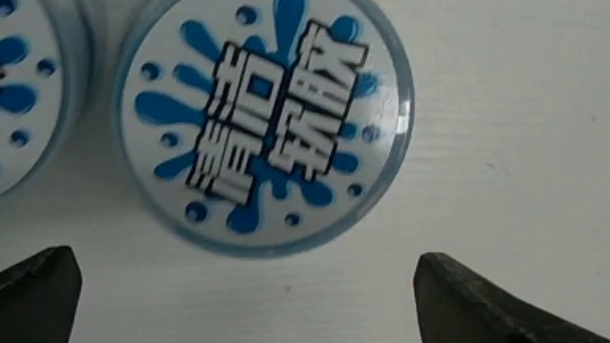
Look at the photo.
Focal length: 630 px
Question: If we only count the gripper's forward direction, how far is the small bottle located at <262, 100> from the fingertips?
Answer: 1.4 cm

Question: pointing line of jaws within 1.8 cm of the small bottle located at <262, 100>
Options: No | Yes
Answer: No

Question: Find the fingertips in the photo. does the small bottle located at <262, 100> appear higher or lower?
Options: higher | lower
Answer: higher

